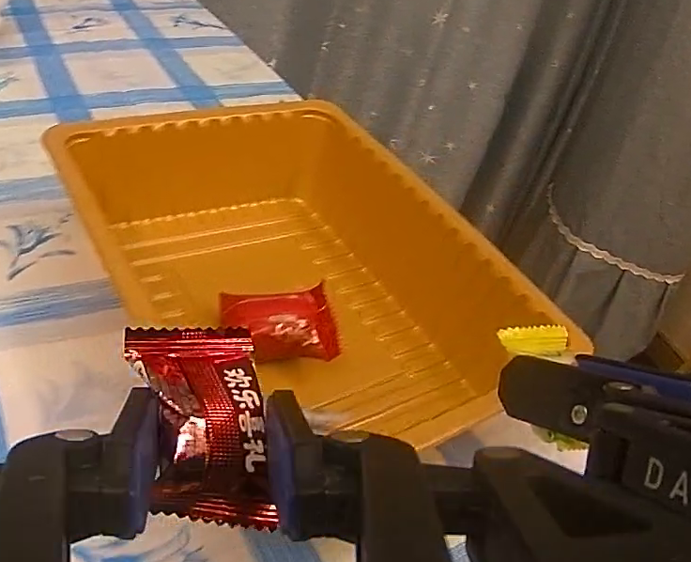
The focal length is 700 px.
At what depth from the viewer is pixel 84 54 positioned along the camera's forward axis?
1.931 ft

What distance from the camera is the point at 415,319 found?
430 mm

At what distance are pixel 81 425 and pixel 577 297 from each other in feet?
4.069

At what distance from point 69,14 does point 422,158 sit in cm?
79.5

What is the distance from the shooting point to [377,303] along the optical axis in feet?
1.435

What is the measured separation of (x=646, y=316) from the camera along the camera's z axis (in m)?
1.426

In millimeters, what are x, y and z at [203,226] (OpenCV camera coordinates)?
(-92, -36, 449)

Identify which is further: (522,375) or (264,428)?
(522,375)

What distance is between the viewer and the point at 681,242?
4.314 feet

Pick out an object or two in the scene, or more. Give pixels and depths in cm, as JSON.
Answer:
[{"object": "dark red foil candy", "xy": [211, 426], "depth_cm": 14.1}, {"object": "orange tray", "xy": [141, 148], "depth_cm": 41.0}]

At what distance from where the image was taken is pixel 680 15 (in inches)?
41.63

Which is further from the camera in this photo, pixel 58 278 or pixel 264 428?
pixel 58 278

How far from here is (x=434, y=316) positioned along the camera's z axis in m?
0.420

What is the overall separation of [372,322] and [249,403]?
0.928 ft

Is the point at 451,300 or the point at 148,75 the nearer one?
the point at 451,300

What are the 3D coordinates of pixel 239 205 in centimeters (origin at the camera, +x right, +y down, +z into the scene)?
(-7.2, -5.2, 47.5)

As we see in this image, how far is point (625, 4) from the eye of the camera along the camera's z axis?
1.187 meters

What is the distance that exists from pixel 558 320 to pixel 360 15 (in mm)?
910
